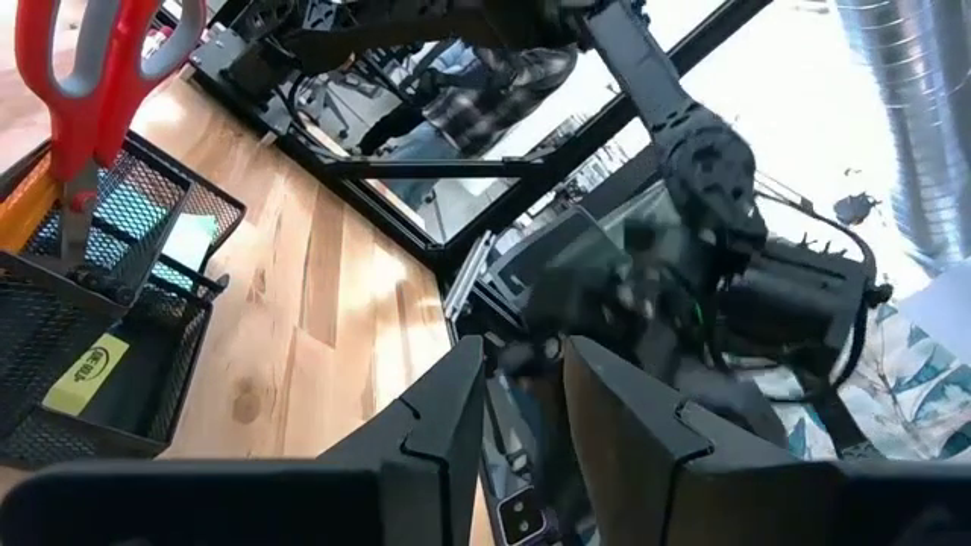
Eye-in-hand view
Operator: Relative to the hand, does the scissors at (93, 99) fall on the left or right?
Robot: left
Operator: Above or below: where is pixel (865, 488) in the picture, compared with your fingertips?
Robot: below
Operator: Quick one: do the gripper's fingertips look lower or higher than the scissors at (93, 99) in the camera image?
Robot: lower
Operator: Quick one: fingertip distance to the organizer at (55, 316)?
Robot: 166 millimetres
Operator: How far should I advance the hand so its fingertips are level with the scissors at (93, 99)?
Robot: 104 millimetres
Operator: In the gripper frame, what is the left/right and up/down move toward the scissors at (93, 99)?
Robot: left by 164 millimetres, up by 56 millimetres
